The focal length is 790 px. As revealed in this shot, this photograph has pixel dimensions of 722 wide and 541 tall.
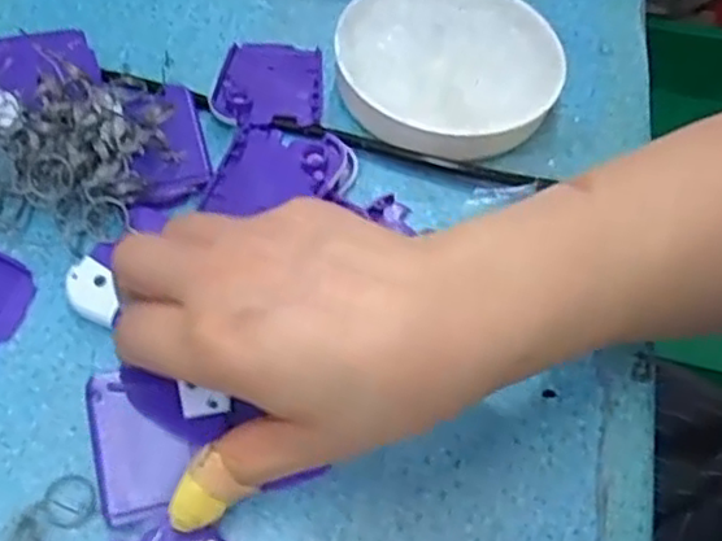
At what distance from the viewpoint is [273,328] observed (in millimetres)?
234

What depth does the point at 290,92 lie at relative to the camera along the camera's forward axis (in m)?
0.38

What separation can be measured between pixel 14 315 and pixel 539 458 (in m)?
0.21

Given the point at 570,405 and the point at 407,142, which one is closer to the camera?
the point at 570,405

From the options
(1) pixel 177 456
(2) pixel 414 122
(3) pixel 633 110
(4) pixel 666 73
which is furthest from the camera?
(4) pixel 666 73

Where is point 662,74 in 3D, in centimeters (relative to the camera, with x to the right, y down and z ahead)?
(29.7, -19.4, 80.7)

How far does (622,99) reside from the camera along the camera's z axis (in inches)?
16.20

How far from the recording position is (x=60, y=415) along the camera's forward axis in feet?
0.97

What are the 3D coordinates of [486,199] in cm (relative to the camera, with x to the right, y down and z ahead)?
(5.6, -3.2, 35.9)

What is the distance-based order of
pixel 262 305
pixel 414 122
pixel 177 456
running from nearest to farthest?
pixel 262 305
pixel 177 456
pixel 414 122

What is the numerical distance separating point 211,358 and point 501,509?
0.13 m

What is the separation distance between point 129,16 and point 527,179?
22.2 cm

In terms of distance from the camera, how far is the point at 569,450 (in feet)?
1.02

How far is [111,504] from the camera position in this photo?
27.2 centimetres

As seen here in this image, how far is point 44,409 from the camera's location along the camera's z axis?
0.30 m

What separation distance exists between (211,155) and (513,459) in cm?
18.4

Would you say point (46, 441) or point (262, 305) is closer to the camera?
point (262, 305)

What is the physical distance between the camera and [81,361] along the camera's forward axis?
0.31 m

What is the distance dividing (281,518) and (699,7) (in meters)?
0.77

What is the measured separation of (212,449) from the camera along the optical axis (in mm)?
261

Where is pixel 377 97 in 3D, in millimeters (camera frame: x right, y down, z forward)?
(7, -78, 356)

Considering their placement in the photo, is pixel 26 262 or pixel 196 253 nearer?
pixel 196 253

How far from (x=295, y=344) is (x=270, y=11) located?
24.5cm
